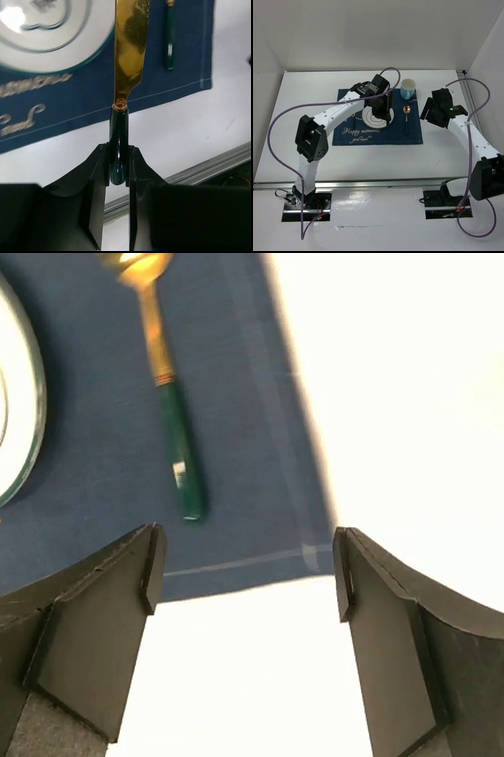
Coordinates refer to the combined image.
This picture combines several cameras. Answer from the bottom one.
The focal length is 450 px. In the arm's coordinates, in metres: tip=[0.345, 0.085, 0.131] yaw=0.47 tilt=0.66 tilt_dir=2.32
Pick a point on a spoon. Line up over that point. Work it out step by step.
Spoon: at (162, 357)
Spot straight below the gripper: (297, 467)
Offset right in the picture ≈ -0.078 m
Offset up in the picture ≈ 0.061 m
Picture right, in the arm's axes = (cos(yaw), sin(yaw)) = (cos(0.47), sin(0.47)) = (0.892, 0.453)
Picture up, in the arm's axes = (-sin(yaw), cos(yaw)) = (-0.453, 0.892)
Move = offset right × picture right + offset up × picture up = -0.078 × (0.892, 0.453) + 0.061 × (-0.453, 0.892) = (-0.097, 0.019) m
Target = tip + move = (0.345, 0.085) + (-0.097, 0.019) = (0.248, 0.104) m
Distance to move = √((-0.097)² + 0.019²) = 0.099 m
Already lined up (within 0.02 m)? 0.099 ≥ 0.02, so no
